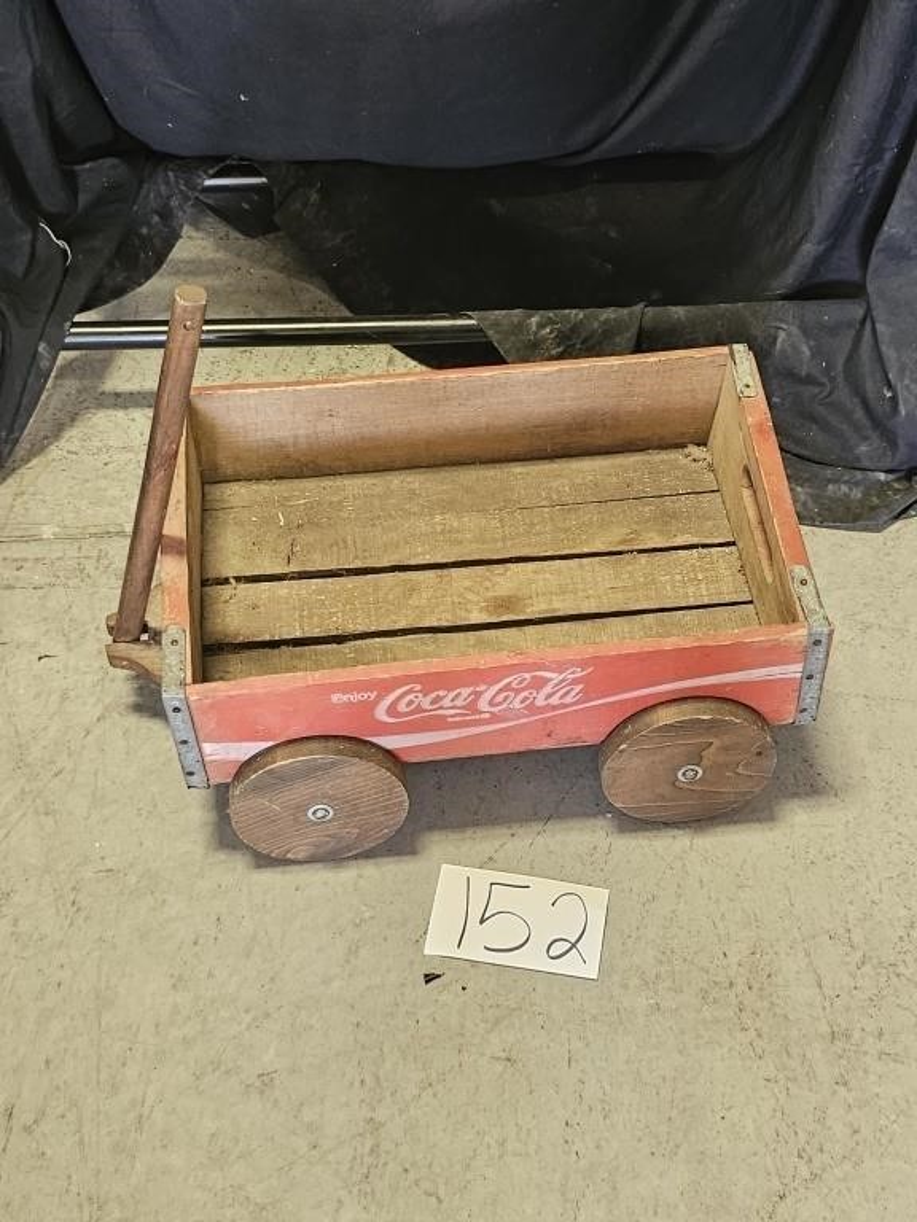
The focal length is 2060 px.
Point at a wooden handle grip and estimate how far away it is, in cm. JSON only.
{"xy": [159, 457], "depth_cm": 139.6}
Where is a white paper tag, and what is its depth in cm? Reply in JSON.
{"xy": [518, 922], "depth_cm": 150.8}
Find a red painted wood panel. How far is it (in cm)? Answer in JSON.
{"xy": [494, 697], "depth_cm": 142.6}
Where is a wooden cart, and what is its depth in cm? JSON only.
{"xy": [472, 583], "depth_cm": 156.6}
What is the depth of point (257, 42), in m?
1.624
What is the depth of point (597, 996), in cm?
147.5
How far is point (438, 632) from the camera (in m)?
1.536
